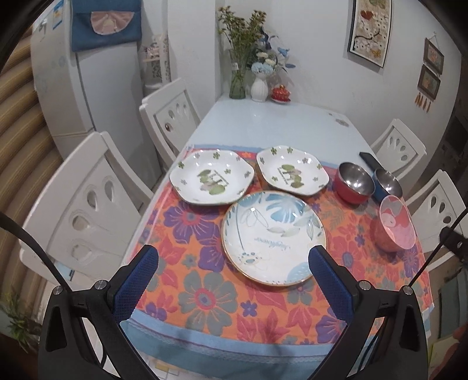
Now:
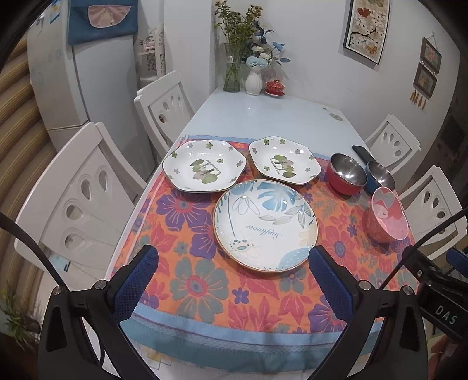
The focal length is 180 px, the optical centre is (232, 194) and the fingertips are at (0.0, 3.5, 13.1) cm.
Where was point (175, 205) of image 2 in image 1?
[183, 217]
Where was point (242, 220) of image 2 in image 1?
[250, 232]
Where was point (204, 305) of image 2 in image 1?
[213, 318]
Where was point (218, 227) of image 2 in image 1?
[227, 240]
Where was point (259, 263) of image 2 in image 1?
[267, 276]
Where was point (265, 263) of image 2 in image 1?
[274, 276]
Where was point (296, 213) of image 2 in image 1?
[304, 225]
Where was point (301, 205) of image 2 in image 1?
[310, 217]
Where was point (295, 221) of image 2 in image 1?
[303, 233]
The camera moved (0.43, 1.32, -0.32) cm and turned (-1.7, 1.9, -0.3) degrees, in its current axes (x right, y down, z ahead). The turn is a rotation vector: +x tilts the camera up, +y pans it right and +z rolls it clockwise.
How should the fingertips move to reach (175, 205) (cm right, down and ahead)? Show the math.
In image 1: (183, 217)
Lens distortion: small
Corrected for the turn = (183, 217) rotated by (1.7, -1.9, 0.3) degrees = (177, 212)
Shift in y = 212 − 205 = 7 px, too small to triangulate
Estimated depth ≈ 35.9 cm
Right of the camera ≈ -11.6 cm
Down from the camera ≈ 2.2 cm
From the fingertips = (right, down, depth) − fingertips = (-11.6, 2.2, 35.9) − (0.0, 3.5, 13.1) = (-11.6, -1.3, 22.8) cm
Between the fingers? no
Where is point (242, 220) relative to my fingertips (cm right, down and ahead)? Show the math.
In image 1: (250, 232)
Lens distortion: small
Corrected for the turn = (250, 232) rotated by (1.7, -1.9, 0.3) degrees = (244, 226)
Shift in y = 226 − 220 = 6 px, too small to triangulate
Estimated depth ≈ 34.3 cm
Right of the camera = (x − centre x) × depth / focal length = (242 − 232) × 34.3 / 180 = 1.9 cm
Down from the camera = (y − centre y) × depth / focal length = (220 − 194) × 34.3 / 180 = 5.0 cm
From the fingertips = (right, down, depth) − fingertips = (1.9, 5.0, 34.3) − (0.0, 3.5, 13.1) = (1.9, 1.5, 21.2) cm
Between the fingers? no
